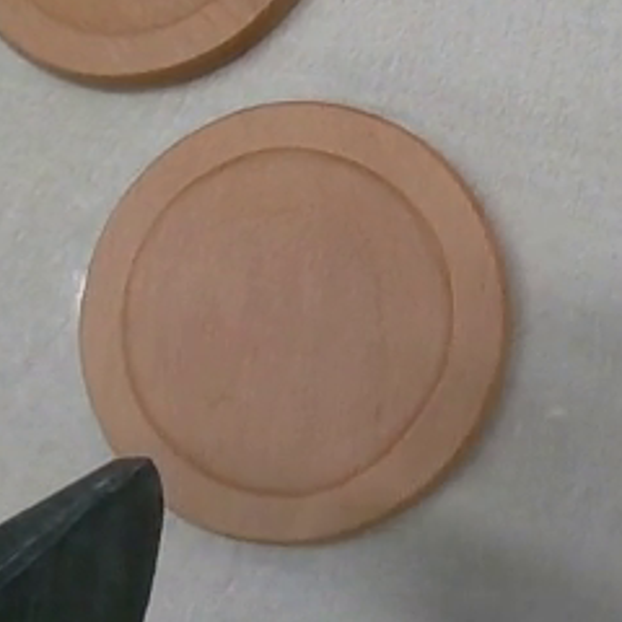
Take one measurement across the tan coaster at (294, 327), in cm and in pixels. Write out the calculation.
Real size ~ 8.9 cm
Opposite edges: (146, 172), (445, 471)
Apparent size = sqrt((445 - 146)**2 + (471 - 172)**2) = 423 px
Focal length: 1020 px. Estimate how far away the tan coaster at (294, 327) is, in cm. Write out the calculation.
Distance = focal length * real size / apparent size = 1020 * 8.9 / 423 = 21.5 cm
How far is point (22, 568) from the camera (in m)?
0.100
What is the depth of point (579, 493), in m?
0.199
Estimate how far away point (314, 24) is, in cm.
21.7
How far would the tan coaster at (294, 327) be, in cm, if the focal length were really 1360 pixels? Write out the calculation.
Distance = focal length * real size / apparent size = 1360 * 8.9 / 423 = 28.6 cm
